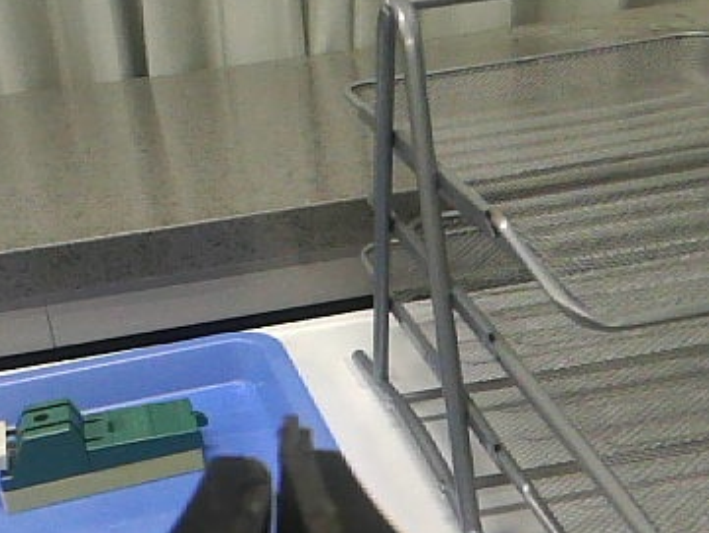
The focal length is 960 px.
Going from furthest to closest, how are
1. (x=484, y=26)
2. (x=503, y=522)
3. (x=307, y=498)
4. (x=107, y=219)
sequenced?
(x=484, y=26) > (x=107, y=219) > (x=503, y=522) > (x=307, y=498)

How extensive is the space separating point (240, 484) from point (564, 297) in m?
0.285

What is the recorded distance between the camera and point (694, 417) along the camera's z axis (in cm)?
57.4

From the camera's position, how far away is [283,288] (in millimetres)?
754

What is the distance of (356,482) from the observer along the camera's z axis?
108 millimetres

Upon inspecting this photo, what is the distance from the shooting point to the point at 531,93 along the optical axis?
698 mm

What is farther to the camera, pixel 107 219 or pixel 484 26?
pixel 484 26

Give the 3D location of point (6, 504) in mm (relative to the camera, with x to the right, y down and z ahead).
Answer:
(-201, 138, 541)

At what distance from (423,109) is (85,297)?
14.35 inches

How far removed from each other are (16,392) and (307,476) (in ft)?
1.861

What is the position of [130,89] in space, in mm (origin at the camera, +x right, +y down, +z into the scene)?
(-277, -219, 1180)

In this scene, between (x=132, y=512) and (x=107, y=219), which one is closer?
(x=132, y=512)

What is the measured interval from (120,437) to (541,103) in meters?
0.374

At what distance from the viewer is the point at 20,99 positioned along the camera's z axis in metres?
1.181

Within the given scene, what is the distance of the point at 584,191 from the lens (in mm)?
571

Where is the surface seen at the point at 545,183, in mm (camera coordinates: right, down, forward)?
(110, -48, 575)

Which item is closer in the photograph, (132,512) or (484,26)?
(132,512)

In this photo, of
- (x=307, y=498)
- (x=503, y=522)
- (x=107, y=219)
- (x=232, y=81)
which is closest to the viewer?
(x=307, y=498)

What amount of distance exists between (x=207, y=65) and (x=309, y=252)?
0.621 meters

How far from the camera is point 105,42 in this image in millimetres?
1217

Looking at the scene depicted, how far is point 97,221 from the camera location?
72.5cm

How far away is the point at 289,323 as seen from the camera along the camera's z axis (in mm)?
767

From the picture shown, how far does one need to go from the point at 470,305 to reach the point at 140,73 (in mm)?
922
